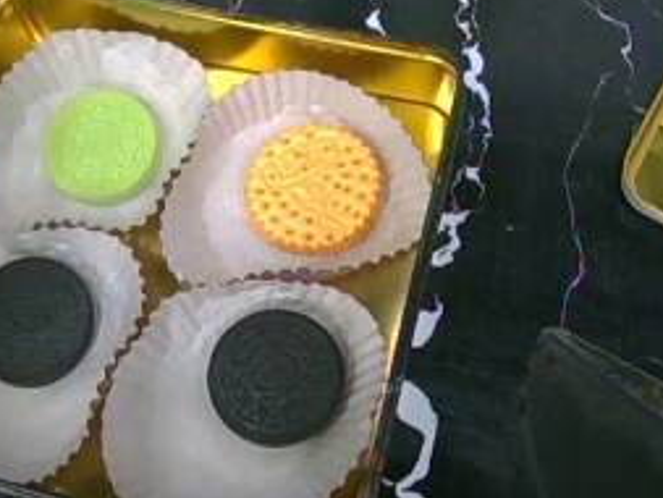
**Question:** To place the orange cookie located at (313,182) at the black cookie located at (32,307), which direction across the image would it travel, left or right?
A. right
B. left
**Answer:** B

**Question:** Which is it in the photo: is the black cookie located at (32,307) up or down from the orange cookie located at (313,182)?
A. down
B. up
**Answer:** A

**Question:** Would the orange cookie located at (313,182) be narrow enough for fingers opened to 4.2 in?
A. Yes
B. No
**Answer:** A

